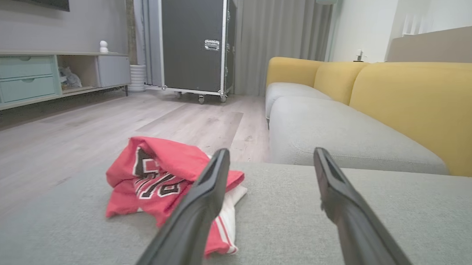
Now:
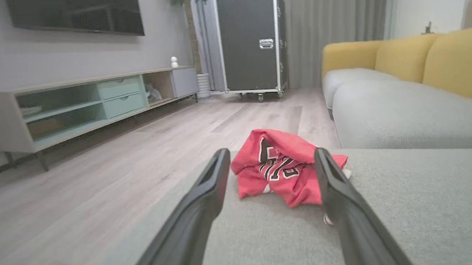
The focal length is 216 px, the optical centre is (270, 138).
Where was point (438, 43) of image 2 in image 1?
[364, 71]
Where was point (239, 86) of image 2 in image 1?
[178, 84]
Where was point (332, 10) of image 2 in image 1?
[281, 25]
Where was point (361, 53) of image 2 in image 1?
[303, 70]
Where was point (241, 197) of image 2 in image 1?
[109, 217]
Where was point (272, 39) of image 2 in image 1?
[218, 42]
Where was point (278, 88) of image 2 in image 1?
[221, 92]
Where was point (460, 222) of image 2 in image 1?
[333, 248]
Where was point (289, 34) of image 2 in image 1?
[239, 40]
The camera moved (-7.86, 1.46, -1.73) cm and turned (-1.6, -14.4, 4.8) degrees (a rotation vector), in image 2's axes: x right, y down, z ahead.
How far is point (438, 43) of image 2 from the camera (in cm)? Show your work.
In image 1: (364, 71)
Lens distortion: too large to triangulate
Estimated depth ≈ 133.3 cm
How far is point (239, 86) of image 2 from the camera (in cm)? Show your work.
In image 1: (178, 84)
Lens distortion: small
Without the rotation = (178, 84) rotated by (1.6, 14.4, -4.8) degrees = (233, 87)
Disparity in x = 233 - 239 = -6 px, too small to triangulate
Estimated depth ≈ 270.7 cm
